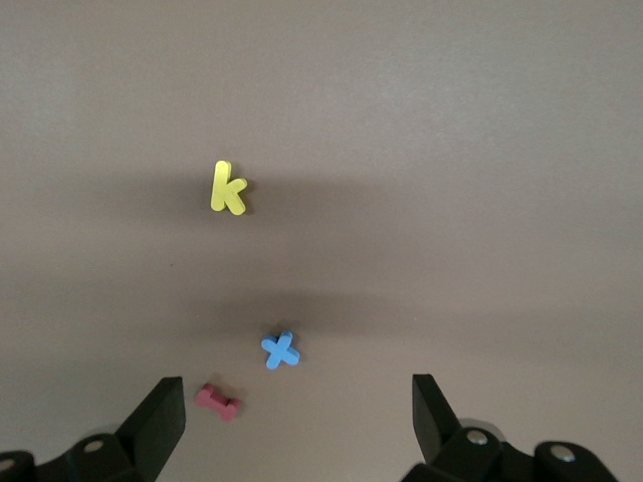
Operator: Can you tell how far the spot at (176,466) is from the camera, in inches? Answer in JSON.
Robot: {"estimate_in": 12.4}
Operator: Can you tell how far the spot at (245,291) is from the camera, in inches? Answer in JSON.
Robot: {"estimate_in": 11.0}
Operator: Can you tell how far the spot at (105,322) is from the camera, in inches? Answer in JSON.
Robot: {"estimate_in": 11.4}
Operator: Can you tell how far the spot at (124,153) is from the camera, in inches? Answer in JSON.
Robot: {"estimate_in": 10.2}
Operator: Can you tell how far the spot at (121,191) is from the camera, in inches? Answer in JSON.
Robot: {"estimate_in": 10.5}
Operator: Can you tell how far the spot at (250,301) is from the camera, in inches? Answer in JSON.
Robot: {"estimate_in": 11.0}
